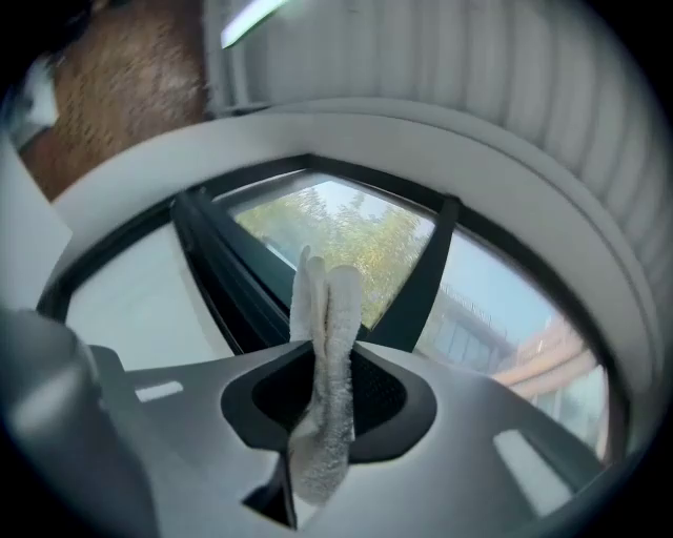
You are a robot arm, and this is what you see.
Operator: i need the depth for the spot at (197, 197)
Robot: From the viewpoint of this photo, the spot at (197, 197) is 0.412 meters away.
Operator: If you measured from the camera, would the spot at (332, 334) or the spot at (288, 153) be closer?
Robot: Between the spot at (332, 334) and the spot at (288, 153), the one closer to the camera is the spot at (332, 334).
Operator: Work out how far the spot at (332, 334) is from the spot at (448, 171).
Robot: Measured point to point, the spot at (332, 334) and the spot at (448, 171) are 0.810 meters apart.
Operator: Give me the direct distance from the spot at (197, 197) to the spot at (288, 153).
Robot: Straight-line distance, the spot at (197, 197) to the spot at (288, 153): 0.635 meters.
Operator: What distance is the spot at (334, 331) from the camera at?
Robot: The spot at (334, 331) sits 0.098 meters from the camera.
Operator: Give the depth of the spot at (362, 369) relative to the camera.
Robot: In this image, the depth of the spot at (362, 369) is roughly 0.084 meters.
